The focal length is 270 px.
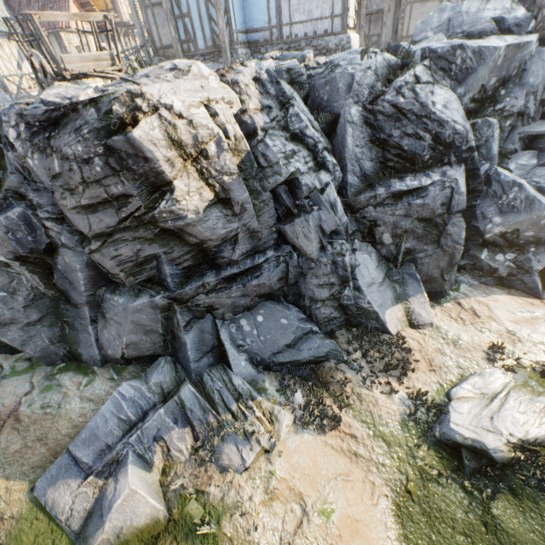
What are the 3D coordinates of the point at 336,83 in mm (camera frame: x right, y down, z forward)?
(1994, -5878, 8453)

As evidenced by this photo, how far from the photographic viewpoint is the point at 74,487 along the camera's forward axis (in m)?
6.38

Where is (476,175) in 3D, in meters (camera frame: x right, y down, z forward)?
(7.22, -3.42, 9.65)

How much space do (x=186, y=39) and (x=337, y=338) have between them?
15611 mm

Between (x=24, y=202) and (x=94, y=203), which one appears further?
(x=24, y=202)

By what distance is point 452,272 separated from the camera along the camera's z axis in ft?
34.7

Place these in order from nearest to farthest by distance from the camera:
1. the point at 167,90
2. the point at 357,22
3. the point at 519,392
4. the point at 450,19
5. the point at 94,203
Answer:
the point at 167,90 → the point at 94,203 → the point at 519,392 → the point at 450,19 → the point at 357,22

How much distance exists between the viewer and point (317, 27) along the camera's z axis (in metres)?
12.7

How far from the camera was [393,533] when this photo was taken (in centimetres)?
588

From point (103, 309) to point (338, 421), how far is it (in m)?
7.10

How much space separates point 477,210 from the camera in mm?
10227

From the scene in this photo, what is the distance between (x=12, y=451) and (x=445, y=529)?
10.5 metres

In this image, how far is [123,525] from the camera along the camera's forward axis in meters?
5.66

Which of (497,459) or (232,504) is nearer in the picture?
(232,504)

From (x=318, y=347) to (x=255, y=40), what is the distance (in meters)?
15.1

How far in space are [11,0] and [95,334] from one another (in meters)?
24.8

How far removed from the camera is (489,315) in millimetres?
10125

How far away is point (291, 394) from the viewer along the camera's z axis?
7887 millimetres

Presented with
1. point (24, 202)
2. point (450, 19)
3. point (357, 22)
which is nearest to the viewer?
point (24, 202)

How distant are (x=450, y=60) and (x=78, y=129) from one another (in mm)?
11376

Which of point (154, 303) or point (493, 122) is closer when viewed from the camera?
point (154, 303)

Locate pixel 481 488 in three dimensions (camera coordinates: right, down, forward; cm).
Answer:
(494, 510, 644)

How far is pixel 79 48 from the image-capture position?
18.4 m
